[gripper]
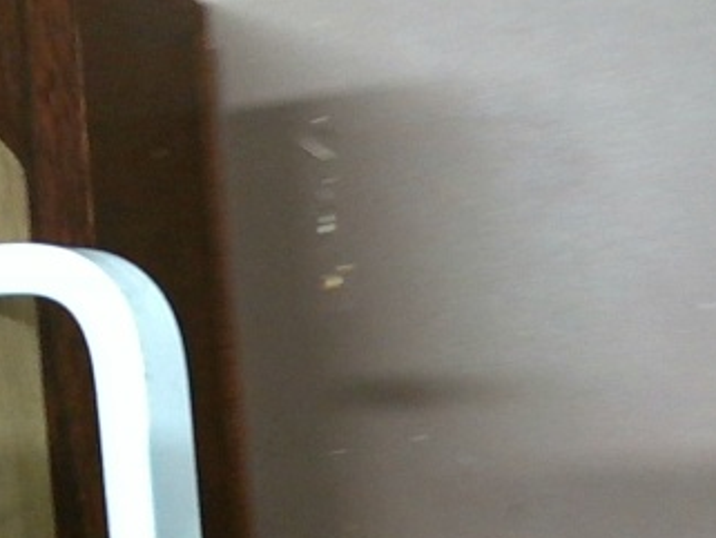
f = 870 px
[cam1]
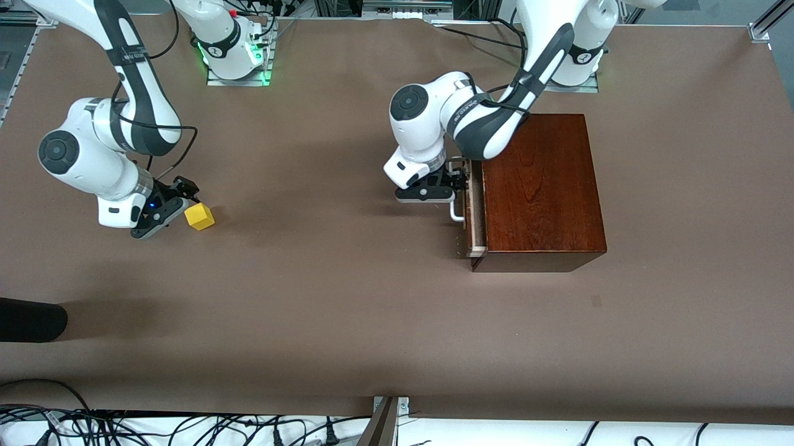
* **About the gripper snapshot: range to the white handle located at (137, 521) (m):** 0.12
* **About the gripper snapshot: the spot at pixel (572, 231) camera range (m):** 0.25
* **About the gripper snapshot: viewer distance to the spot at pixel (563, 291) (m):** 0.25
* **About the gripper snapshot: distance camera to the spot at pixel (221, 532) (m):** 0.28
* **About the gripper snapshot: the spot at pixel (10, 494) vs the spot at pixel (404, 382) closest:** spot at pixel (10, 494)
